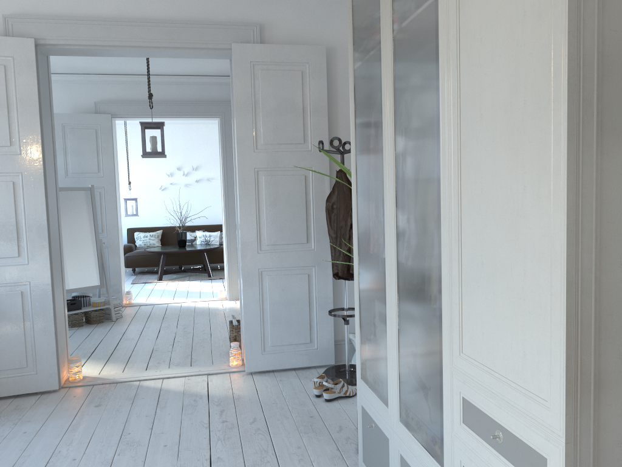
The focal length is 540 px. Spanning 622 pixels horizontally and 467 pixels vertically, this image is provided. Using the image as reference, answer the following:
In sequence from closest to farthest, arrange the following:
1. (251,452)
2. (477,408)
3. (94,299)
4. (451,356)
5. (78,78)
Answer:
(477,408), (451,356), (251,452), (94,299), (78,78)

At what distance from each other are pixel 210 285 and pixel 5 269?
4.80 metres

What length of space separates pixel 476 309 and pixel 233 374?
288 centimetres

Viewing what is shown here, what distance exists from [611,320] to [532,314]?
0.47ft

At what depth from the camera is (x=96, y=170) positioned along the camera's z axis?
6418mm

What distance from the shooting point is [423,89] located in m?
3.95

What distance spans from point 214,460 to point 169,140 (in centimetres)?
874

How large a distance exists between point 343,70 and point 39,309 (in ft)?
8.87

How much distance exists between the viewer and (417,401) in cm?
358

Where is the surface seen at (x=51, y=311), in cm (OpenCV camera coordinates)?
(-175, 45, 362)

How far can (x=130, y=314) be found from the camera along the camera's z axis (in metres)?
6.22

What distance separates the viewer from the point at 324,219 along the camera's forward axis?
3.94 m

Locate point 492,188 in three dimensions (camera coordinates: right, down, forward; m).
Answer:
(0.42, -0.13, 1.24)

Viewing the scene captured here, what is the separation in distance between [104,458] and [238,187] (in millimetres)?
1909

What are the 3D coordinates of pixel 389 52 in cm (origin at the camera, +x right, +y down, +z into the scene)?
(27, -65, 185)

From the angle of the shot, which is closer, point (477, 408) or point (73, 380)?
point (477, 408)

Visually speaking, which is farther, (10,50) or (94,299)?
(94,299)

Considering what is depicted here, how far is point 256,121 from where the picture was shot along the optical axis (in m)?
3.80

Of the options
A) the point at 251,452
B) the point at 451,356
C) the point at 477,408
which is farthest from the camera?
the point at 251,452

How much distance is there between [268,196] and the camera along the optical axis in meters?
3.85

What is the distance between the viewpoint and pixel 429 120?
3.78 m

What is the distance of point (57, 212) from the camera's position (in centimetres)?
390
